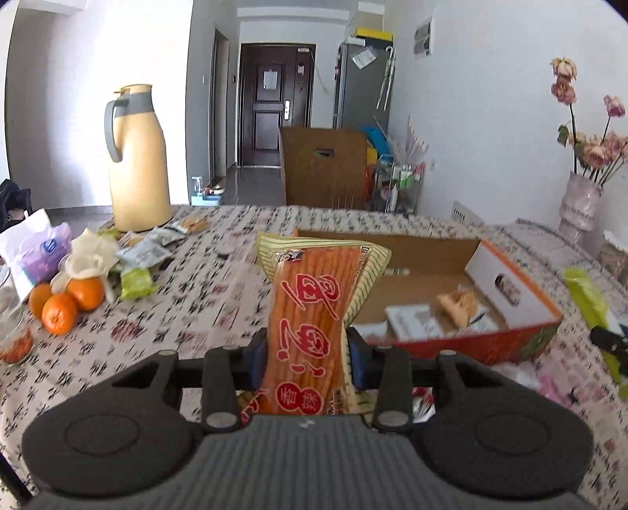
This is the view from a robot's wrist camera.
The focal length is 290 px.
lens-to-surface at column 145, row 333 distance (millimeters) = 303
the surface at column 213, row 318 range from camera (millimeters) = 340
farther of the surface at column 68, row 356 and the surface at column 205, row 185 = surface at column 205, row 185
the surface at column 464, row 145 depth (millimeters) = 1428
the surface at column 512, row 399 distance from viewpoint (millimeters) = 56
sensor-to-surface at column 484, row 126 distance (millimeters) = 1201
